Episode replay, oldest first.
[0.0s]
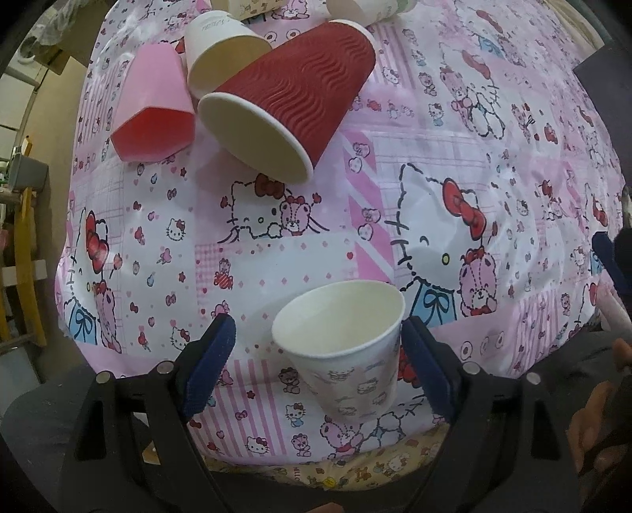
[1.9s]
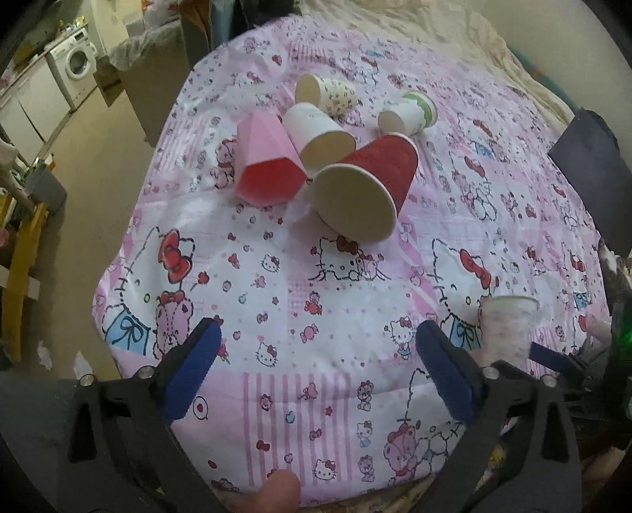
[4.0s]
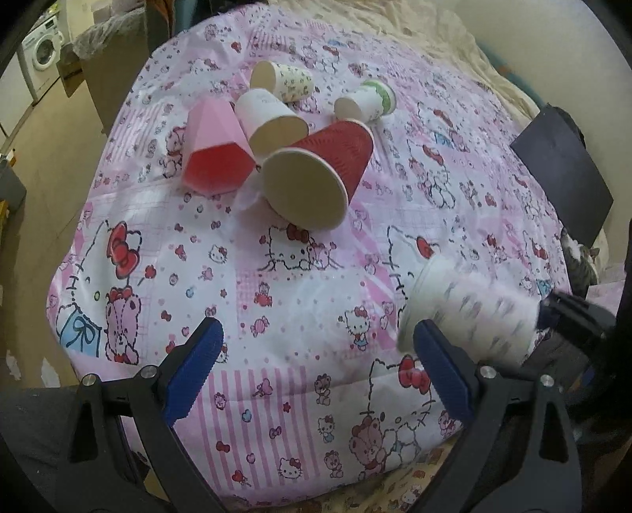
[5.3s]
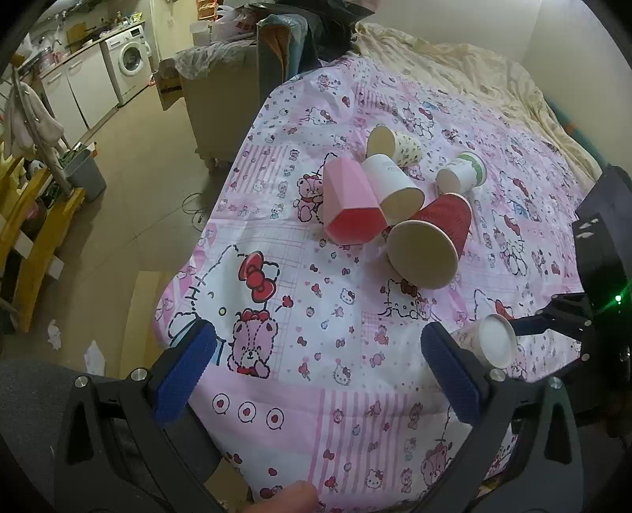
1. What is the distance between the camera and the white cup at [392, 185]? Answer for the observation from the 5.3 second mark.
Roughly 27.0 cm from the viewpoint.
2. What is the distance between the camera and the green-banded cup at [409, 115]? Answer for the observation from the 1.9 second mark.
Close to 29.2 cm.
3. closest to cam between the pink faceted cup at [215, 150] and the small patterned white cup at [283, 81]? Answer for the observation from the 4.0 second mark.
The pink faceted cup is closer.
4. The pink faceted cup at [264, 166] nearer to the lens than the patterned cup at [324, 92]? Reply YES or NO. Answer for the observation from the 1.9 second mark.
YES.
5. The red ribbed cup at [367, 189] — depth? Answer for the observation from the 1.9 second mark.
I'd estimate 19.3 cm.
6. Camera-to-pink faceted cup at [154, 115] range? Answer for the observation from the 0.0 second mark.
11.0 cm, roughly.
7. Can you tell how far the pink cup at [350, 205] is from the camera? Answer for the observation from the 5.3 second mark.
23.3 cm.
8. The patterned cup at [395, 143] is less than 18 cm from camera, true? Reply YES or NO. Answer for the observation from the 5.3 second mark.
NO.
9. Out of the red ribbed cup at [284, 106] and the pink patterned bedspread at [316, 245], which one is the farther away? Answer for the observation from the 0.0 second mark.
The pink patterned bedspread.
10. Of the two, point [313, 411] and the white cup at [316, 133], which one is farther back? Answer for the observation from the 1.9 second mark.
My answer is the white cup at [316, 133].
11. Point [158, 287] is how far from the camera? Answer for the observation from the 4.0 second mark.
Maybe 16.4 cm.
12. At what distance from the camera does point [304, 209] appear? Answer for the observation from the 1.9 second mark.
It's roughly 25.6 cm from the lens.
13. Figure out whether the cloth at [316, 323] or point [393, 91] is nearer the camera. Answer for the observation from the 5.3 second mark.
I'd say the cloth at [316, 323].
